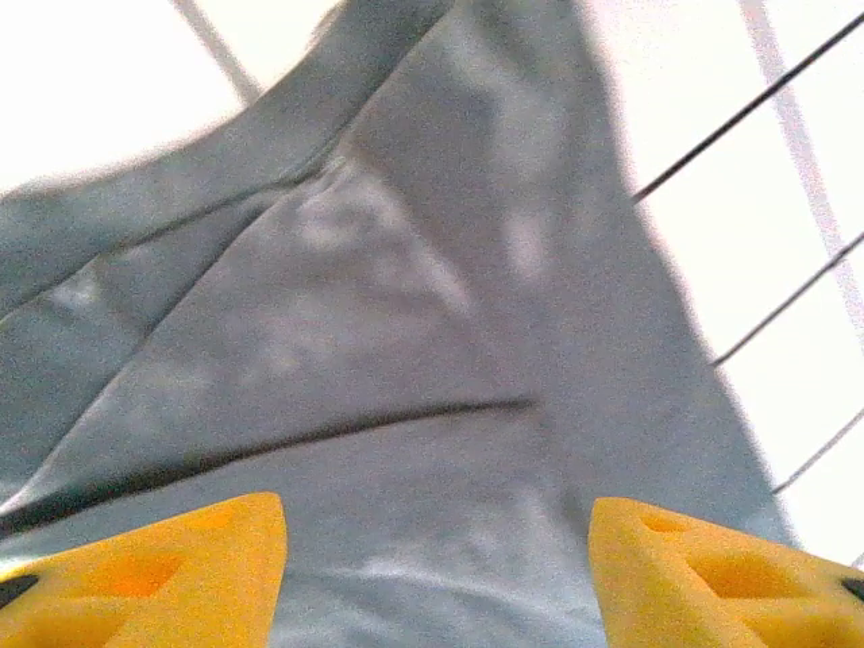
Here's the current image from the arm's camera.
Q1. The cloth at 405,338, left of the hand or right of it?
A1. left

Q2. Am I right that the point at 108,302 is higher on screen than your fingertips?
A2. yes

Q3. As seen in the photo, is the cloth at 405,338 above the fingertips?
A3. yes

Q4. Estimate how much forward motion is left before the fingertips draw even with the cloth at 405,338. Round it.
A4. 12cm

